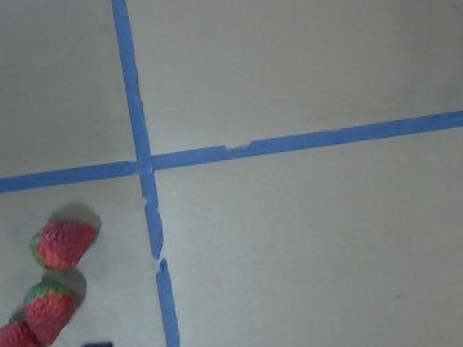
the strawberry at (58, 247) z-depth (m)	0.37
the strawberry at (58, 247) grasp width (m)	0.03
